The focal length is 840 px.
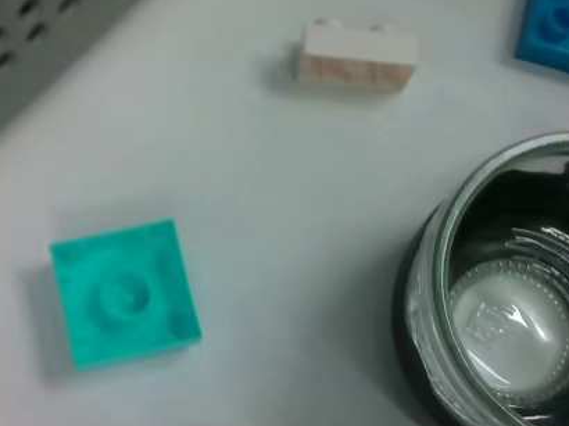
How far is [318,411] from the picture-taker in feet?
0.714

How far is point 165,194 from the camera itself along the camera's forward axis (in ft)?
0.754

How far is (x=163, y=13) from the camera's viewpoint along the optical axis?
0.246 metres

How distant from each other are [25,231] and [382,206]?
0.097 meters

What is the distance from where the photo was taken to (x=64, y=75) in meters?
0.236

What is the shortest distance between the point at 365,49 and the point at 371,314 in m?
0.072

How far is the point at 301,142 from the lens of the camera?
0.240m

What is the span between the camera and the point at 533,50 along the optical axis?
0.252 m

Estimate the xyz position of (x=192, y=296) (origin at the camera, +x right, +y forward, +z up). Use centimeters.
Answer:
(-2.3, 21.0, -2.1)

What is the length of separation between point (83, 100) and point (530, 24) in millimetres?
129

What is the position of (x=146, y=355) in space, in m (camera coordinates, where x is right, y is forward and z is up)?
(-0.036, 0.215, -0.037)

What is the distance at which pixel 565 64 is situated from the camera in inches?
10.03

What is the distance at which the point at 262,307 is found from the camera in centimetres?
22.4

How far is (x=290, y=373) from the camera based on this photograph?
219mm

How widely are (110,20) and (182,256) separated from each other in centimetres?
6.5

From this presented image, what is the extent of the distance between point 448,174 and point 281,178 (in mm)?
48

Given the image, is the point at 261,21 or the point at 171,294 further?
the point at 261,21

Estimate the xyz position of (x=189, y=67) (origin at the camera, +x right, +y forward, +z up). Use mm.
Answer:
(-27, 242, 41)

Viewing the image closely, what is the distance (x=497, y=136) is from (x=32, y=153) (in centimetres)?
13.1

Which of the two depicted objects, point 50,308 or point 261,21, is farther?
point 261,21
